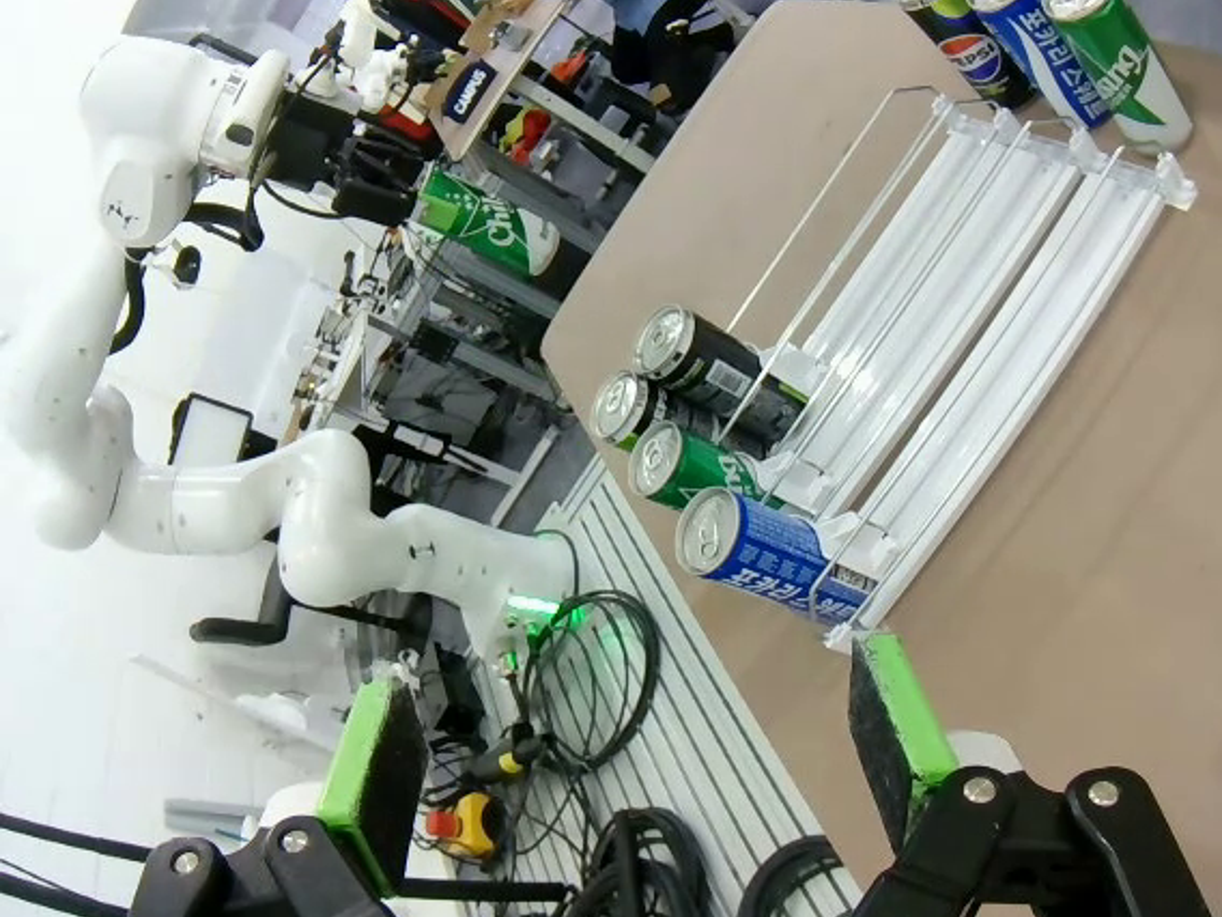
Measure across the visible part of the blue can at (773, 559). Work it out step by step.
Actual span ≈ 5.0 cm
Edge pixels: (760, 595), (791, 515)
Span in the image = √((791 − 760)² + (595 − 515)²) = 86 px
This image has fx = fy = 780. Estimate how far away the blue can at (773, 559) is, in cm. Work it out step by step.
Depth = focal length × actual span / span in the image = 780 × 5.0 / 86 = 45.3 cm
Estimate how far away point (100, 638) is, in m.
2.419
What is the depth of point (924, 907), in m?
0.076
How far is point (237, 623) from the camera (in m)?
2.750
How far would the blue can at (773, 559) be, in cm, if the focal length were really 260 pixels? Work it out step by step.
Depth = focal length × actual span / span in the image = 260 × 5.0 / 86 = 15.1 cm
